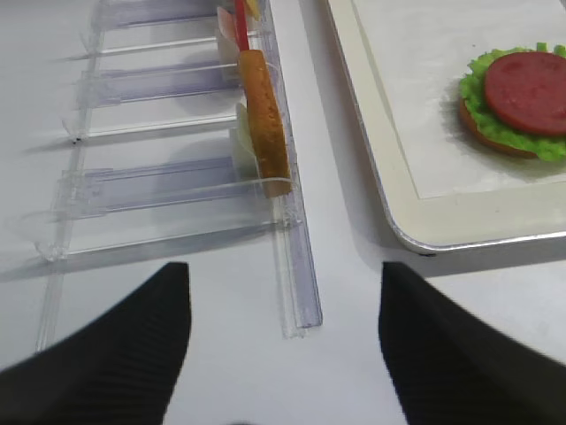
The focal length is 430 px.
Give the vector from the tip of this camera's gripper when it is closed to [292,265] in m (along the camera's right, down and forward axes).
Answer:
(0.004, 0.022, 0.174)

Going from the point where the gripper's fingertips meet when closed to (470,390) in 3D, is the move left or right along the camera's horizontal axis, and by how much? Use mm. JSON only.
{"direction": "right", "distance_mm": 28}

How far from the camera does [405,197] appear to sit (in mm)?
320

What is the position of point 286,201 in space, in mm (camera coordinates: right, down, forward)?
(2, 7, 323)

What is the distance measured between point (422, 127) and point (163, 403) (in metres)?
0.31

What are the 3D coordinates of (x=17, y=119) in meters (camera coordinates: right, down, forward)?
(-0.235, -0.063, 0.384)

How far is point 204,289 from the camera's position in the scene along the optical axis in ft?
0.95

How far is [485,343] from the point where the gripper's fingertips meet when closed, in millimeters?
56

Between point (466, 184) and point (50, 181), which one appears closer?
point (466, 184)

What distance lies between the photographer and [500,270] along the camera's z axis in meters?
0.29

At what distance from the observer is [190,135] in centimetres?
36.5

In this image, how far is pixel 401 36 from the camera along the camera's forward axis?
0.42m

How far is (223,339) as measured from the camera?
270 millimetres

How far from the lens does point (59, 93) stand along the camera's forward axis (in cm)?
40.0

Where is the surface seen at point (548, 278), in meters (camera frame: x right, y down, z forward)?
(0.170, 0.055, 0.282)

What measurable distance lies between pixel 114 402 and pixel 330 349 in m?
0.21

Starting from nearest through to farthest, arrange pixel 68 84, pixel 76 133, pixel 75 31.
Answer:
1. pixel 76 133
2. pixel 68 84
3. pixel 75 31

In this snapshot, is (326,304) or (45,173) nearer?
(326,304)

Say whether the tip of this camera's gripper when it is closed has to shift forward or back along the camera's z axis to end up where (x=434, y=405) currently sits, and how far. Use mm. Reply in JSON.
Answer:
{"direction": "back", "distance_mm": 38}

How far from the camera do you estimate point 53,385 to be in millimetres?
62

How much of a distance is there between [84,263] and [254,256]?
11.8 cm

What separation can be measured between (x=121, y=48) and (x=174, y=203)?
198mm

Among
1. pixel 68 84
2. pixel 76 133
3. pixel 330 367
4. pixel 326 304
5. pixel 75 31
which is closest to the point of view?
pixel 330 367

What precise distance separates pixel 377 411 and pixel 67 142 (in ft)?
1.02

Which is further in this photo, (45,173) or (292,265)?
(45,173)

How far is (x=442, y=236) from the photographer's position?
0.30 metres

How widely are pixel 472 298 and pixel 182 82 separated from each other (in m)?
0.30
